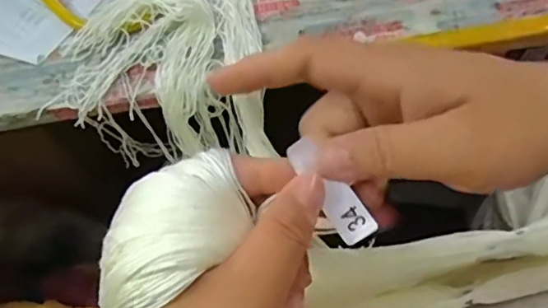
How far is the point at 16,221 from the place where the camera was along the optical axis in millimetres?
1017

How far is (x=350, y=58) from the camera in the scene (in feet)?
0.737

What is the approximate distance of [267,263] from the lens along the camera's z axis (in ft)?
0.668

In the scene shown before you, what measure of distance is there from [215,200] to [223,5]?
0.257m

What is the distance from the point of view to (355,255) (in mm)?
477

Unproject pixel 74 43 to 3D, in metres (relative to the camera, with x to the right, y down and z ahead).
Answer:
(-0.156, -0.086, 0.434)

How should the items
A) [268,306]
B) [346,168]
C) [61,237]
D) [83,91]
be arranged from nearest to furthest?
[268,306]
[346,168]
[83,91]
[61,237]

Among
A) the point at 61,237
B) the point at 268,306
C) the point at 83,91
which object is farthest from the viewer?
the point at 61,237

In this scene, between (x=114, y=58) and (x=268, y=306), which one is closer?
(x=268, y=306)

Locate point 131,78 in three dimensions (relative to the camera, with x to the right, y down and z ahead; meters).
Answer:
(-0.109, -0.057, 0.423)

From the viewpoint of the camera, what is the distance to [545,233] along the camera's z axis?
1.579 feet

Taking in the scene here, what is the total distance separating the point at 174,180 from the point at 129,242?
0.029 meters

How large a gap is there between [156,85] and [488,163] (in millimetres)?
272

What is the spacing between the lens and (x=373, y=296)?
1.537 ft

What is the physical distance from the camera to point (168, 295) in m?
0.199

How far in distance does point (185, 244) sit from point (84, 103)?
0.816 feet

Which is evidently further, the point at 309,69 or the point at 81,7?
the point at 81,7

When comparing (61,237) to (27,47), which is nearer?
(27,47)

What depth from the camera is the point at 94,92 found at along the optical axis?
1.361 feet

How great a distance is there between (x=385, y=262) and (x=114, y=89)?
26.4 cm

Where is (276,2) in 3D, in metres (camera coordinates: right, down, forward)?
(0.002, -0.123, 0.452)

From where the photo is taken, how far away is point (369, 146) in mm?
220
